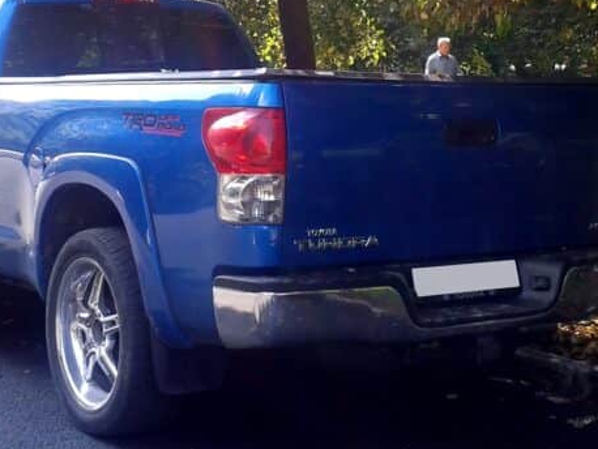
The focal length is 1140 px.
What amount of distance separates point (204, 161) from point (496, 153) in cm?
125

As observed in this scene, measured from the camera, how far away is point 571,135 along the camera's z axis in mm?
4942

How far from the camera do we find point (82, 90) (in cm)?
505

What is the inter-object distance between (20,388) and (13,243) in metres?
0.75

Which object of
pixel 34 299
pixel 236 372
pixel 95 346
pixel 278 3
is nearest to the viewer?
pixel 95 346

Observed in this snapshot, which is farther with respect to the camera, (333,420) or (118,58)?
(118,58)

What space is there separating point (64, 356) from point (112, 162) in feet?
3.52

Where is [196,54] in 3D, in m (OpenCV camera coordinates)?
(-0.61, -1.01, 6.72)

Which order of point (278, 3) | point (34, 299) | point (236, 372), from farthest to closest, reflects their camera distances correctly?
1. point (278, 3)
2. point (34, 299)
3. point (236, 372)

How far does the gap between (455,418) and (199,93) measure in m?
2.08

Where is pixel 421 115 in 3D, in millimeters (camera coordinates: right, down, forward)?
(479, -428, 4469)

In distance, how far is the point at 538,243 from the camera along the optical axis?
4.89m

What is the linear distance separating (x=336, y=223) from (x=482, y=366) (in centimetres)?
137

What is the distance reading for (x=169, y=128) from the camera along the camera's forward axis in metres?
4.42

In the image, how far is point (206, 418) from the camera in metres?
5.35

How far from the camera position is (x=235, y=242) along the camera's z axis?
4202 mm

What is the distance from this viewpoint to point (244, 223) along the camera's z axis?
13.7ft

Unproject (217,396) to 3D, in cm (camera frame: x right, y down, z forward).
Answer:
(-41, 85, 573)

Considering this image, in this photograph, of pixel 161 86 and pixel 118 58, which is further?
pixel 118 58

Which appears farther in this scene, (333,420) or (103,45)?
(103,45)

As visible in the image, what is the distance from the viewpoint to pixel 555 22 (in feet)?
33.3

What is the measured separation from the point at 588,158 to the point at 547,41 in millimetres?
9430

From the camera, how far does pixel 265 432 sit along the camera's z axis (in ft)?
17.0
